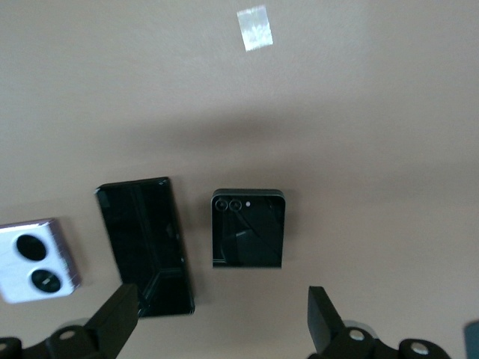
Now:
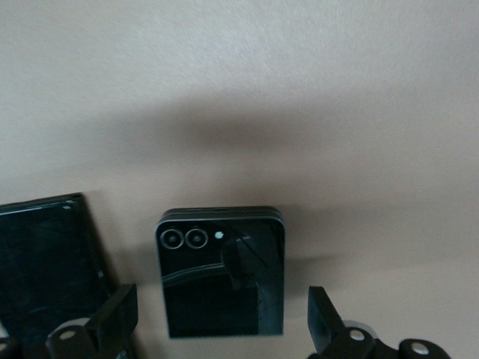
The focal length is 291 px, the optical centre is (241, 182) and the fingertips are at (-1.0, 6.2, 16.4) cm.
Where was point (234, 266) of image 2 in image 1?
[255, 221]
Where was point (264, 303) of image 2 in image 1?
[270, 246]
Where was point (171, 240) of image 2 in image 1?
[221, 205]
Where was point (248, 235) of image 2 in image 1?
[265, 205]
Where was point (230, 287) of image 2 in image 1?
[252, 235]
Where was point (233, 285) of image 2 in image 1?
[254, 231]
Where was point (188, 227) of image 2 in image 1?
[231, 199]
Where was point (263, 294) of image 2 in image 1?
[270, 240]
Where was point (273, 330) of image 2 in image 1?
[275, 264]
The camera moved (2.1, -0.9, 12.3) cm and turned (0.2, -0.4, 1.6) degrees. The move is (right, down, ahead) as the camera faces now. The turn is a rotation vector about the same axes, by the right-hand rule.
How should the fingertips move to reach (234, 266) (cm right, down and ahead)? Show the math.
Same point in image 1: (255, 221)
Lens distortion: small
With the camera's turn undone = (255, 221) rotated by (-0.2, 0.4, -1.6) degrees = (258, 222)
Parallax in y = 222 - 266 = -44 px
Pixels from centre = 222 - 182 = 40 px
Depth = (focal length * move down - pixels from centre * move ahead) / parallax = (291 * (-0.9) - 40 * 12.3) / (-44) = (-261.9 - 492) / (-44) = -753.9 / (-44) = 17.1 cm
Right of the camera = (x - centre x) * depth / focal length = (234 - 241) * 17.1 / 291 = -0.4 cm
Down from the camera = (y - centre y) * depth / focal length = (266 - 182) * 17.1 / 291 = 4.9 cm
From the fingertips = (right, down, depth) - fingertips = (-0.4, 4.9, 17.1) - (-1.0, 6.2, 16.4) = (0.6, -1.3, 0.7) cm
Between the fingers? maybe
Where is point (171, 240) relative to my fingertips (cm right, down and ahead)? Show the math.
Same point in image 1: (221, 205)
Lens distortion: small
With the camera's turn undone = (221, 205) rotated by (-0.2, 0.4, -1.6) degrees = (224, 207)
Parallax in x = 224 - 171 = 53 px
Pixels from centre = 224 - 241 = -17 px
Depth = (focal length * move right - pixels from centre * move ahead) / parallax = (291 * 2.1 - (-17) * 12.3) / 53 = (611.1 - (-209.1)) / 53 = 820.2 / 53 = 15.5 cm
Right of the camera = (x - centre x) * depth / focal length = (171 - 241) * 15.5 / 291 = -3.7 cm
Down from the camera = (y - centre y) * depth / focal length = (240 - 182) * 15.5 / 291 = 3.1 cm
From the fingertips = (right, down, depth) - fingertips = (-3.7, 3.1, 15.5) - (-1.0, 6.2, 16.4) = (-2.7, -3.1, -0.9) cm
Between the fingers? no
